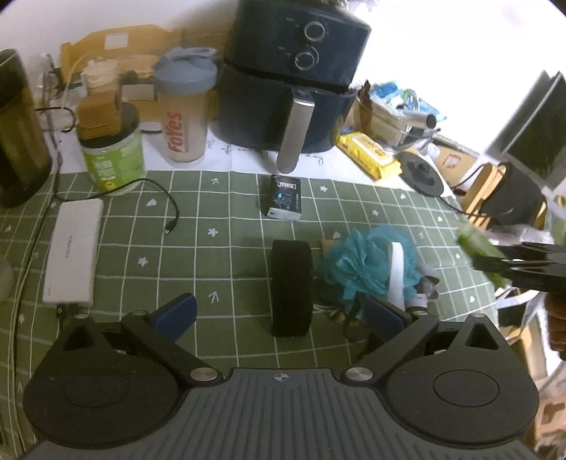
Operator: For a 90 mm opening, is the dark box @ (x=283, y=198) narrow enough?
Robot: Yes
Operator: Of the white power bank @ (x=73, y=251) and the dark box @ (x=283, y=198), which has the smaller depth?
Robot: white power bank
